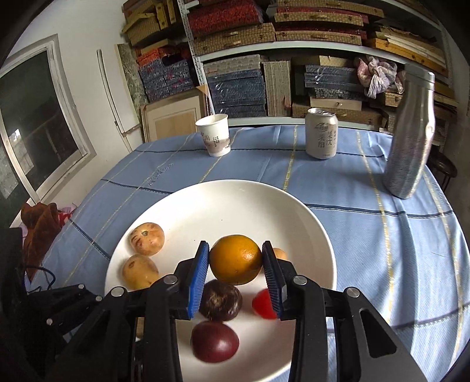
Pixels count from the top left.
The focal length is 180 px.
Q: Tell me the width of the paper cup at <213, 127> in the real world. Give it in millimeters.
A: 58 millimeters
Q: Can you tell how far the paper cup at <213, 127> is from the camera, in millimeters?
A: 350 millimeters
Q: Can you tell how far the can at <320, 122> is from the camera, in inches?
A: 10.7 inches
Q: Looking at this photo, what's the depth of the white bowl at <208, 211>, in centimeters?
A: 25.4 centimeters
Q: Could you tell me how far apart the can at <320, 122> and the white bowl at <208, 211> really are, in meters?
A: 0.241 meters
